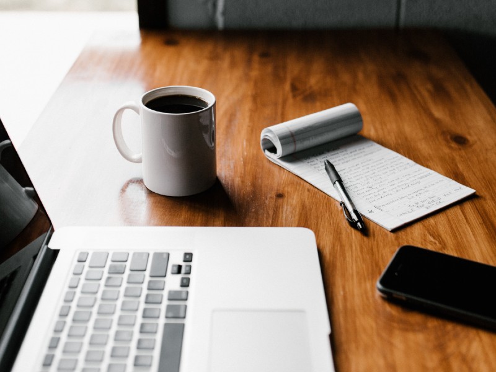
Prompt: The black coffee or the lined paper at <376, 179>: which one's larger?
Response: lined paper

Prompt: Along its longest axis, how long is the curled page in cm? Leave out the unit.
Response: 12.2

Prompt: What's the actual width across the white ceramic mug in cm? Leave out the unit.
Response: 9.7

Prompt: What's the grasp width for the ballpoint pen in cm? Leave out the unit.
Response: 1.2

